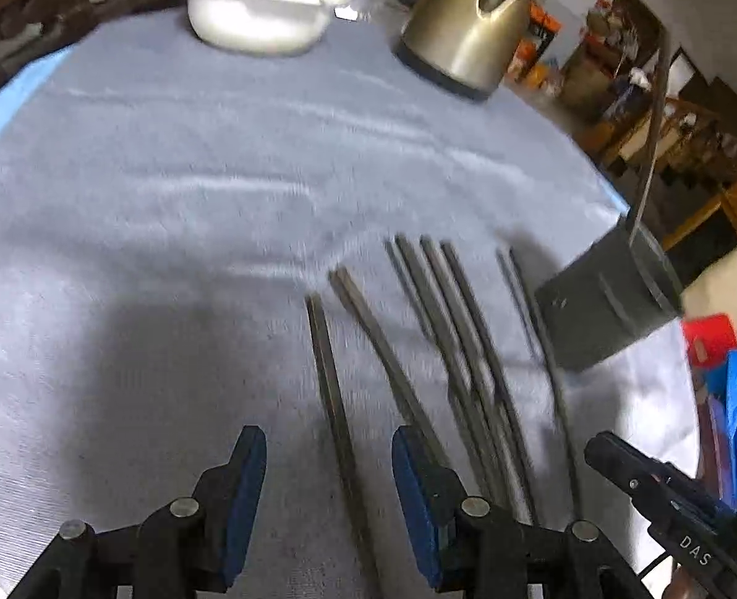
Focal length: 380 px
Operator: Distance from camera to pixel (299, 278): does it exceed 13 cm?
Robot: Yes
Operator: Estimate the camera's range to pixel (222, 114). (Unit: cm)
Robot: It's 25.2 cm away.
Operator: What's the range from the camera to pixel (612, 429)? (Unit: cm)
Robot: That's 24.9 cm.
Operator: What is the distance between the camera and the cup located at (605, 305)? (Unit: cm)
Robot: It's 20.5 cm away.
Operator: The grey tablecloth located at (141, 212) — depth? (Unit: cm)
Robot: I'd estimate 18.2 cm.
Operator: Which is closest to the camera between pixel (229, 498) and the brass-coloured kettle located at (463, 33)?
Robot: Pixel (229, 498).
